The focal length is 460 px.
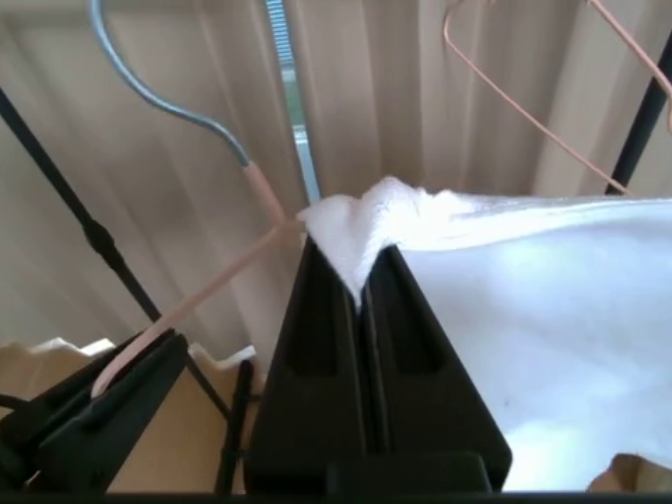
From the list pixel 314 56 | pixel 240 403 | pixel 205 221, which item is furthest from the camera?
pixel 240 403

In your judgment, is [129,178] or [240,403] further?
[240,403]

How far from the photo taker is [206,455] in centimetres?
125.0

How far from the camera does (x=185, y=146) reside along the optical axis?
0.78m

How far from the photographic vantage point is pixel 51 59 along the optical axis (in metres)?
0.60

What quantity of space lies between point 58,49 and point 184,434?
108.7 cm

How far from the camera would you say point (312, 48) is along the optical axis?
25.82 inches

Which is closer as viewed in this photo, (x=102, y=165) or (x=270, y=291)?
(x=102, y=165)

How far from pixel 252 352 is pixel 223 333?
0.436 feet

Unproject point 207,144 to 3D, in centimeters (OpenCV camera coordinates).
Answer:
(-22.5, -18.7, 77.3)

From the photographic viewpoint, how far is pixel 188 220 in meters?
0.92

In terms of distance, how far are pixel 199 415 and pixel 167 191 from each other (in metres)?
0.79

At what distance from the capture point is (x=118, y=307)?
110.8 cm

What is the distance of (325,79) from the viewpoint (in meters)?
0.70

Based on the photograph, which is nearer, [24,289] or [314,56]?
[314,56]

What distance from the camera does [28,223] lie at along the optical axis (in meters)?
0.83

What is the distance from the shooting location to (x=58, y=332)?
3.858 feet

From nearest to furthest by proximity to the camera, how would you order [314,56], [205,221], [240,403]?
[314,56], [205,221], [240,403]

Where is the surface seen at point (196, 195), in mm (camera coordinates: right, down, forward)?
(-275, -111, 869)

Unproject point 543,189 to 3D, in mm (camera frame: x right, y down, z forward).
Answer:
(371, -112, 824)

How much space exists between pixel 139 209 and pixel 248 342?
2.008 feet

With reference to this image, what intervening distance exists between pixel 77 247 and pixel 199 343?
53.9cm

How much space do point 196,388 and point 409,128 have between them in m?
1.07
